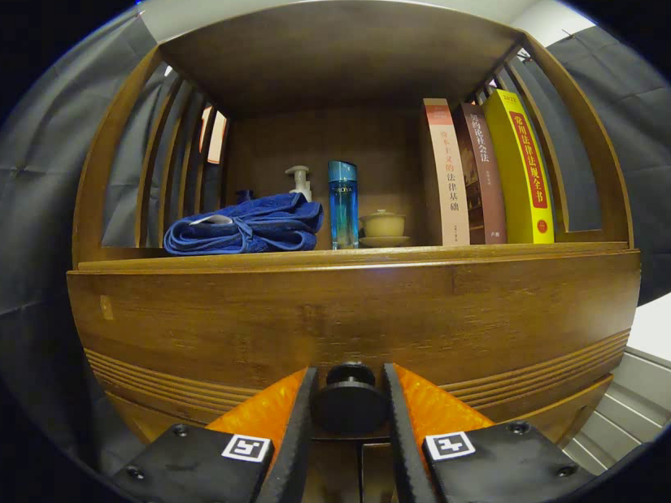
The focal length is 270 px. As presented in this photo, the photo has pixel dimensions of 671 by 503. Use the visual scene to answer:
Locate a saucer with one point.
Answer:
(385, 241)

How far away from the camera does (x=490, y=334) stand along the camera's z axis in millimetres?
150

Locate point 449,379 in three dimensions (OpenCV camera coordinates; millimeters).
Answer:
(77, 100, 150)

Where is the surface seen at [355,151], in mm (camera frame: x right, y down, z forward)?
(40, -240, 520)

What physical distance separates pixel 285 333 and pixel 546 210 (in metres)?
0.35

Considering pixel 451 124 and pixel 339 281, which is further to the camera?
pixel 451 124

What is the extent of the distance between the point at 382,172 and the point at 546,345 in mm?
466

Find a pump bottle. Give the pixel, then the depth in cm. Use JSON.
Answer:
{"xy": [300, 183], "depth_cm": 49.6}

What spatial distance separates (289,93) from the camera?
0.52 meters

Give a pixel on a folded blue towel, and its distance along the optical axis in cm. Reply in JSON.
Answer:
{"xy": [245, 225], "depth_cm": 28.2}

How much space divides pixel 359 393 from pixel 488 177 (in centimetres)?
37.7

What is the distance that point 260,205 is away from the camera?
0.32 metres

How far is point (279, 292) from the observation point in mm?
160

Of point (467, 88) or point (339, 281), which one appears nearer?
point (339, 281)

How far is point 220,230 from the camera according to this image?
0.939 feet

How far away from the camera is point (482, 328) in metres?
0.15

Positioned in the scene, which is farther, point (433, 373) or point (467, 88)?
point (467, 88)

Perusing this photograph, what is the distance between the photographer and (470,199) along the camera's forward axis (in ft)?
1.23

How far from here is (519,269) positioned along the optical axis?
15.1 centimetres

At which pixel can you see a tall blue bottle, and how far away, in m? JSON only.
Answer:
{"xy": [342, 205], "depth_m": 0.472}

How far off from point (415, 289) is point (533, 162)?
303mm
